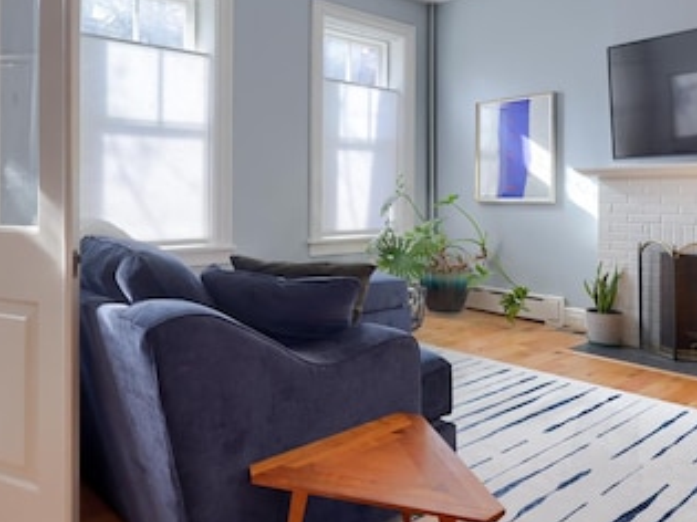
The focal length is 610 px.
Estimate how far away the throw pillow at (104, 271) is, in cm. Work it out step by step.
Edges: (105, 235), (105, 298)
True size ≈ 21.0 cm
Size in pixels = 298 - 235 = 63 px
Depth = focal length * true size / size in pixels = 610 * 21.0 / 63 = 203.3 cm
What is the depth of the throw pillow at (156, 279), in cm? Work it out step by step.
Edges: (115, 278), (200, 281)
True size ≈ 24.6 cm
Size in pixels = sqrt((200 - 115)^2 + (281 - 278)^2) = 85 px
Depth = focal length * true size / size in pixels = 610 * 24.6 / 85 = 176.5 cm
